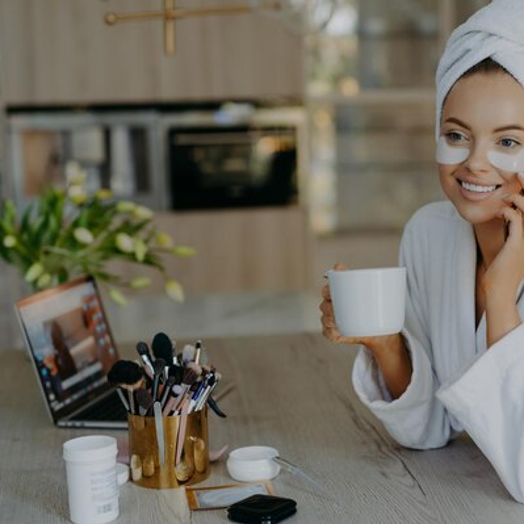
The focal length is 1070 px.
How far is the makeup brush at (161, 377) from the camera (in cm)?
137.7
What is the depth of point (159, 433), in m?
1.386
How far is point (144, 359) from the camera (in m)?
1.413
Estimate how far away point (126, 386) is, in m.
1.372
